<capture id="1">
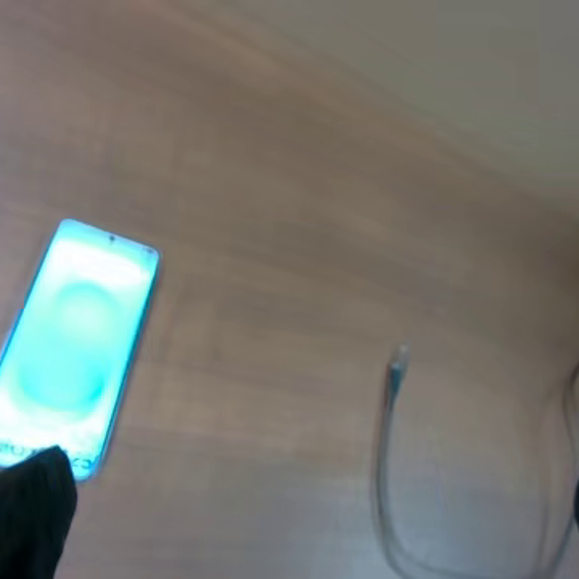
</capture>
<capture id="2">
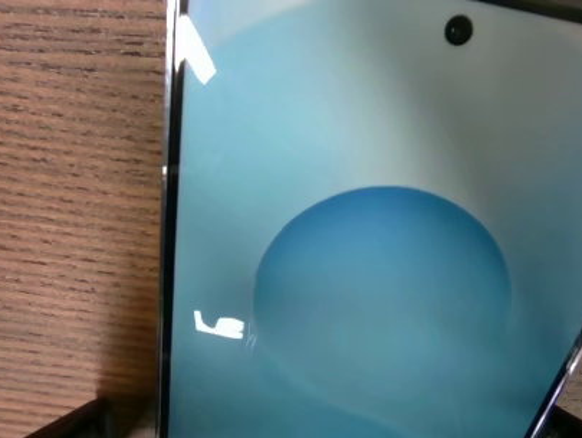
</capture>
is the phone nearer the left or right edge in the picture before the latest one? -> left
